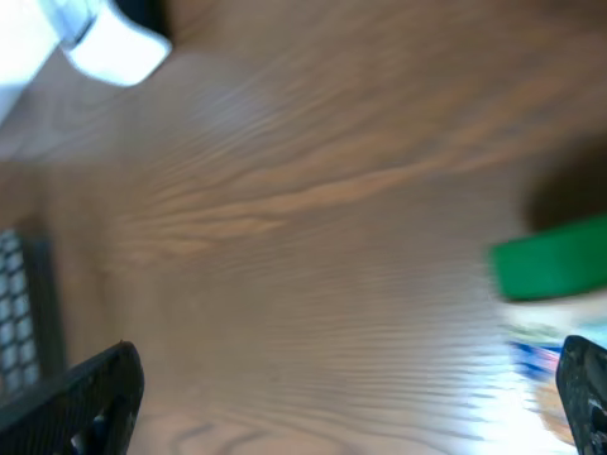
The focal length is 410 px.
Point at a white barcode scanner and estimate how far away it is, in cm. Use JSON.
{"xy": [111, 30], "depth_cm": 36.4}
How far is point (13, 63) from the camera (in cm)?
62.7
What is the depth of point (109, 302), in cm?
55.4
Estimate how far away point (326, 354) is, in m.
0.32
